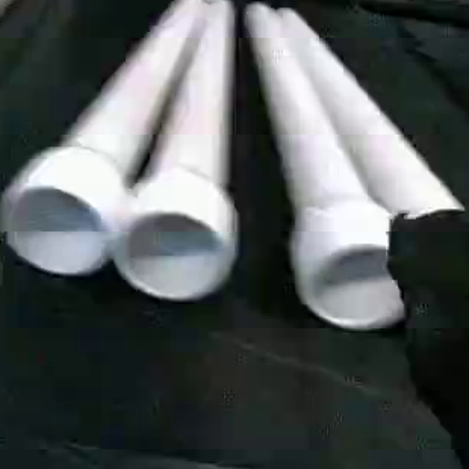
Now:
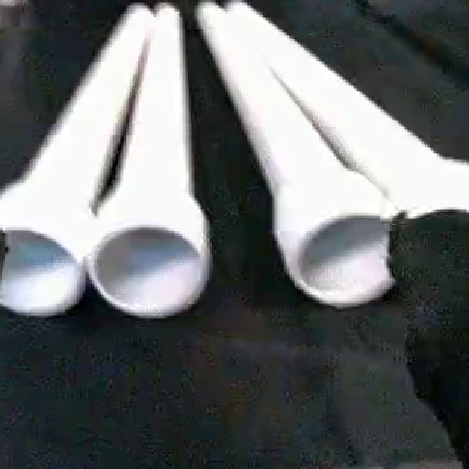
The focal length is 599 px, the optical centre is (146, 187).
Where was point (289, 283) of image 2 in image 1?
[297, 297]
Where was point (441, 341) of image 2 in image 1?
on the gripper
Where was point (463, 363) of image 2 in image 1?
on the gripper
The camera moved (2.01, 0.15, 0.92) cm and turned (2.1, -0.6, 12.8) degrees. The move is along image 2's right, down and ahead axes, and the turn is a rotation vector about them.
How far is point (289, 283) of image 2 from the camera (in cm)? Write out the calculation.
In image 1: (297, 297)
Lens distortion: small
Corrected for the turn = (297, 297) rotated by (-2.1, 0.6, -12.8) degrees = (328, 283)
Parallax in x = 328 - 289 = 39 px
Pixels from centre = 328 - 146 = 182 px
Depth = (focal length * move right - pixels from centre * move ahead) / parallax = (599 * 2.01 - 182 * 0.92) / 39 = (1203.99 - 167.44) / 39 = 1036.55 / 39 = 26.6 cm
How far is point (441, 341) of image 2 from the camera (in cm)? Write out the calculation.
In image 1: it moves with the camera, so can't triangulate
Depth by eye ~ 8.5 cm
